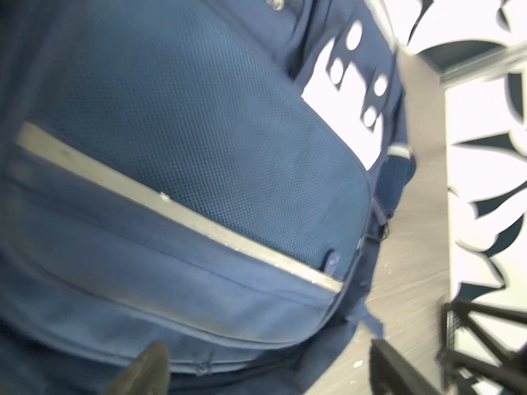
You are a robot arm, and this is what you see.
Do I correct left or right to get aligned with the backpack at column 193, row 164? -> Left
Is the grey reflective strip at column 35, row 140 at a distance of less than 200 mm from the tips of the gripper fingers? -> Yes
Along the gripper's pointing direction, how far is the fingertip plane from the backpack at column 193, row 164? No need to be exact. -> 68 mm
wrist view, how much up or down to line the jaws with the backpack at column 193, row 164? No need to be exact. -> 51 mm up
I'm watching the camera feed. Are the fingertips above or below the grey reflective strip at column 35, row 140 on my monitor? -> Below
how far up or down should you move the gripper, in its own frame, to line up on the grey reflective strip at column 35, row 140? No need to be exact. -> 68 mm up
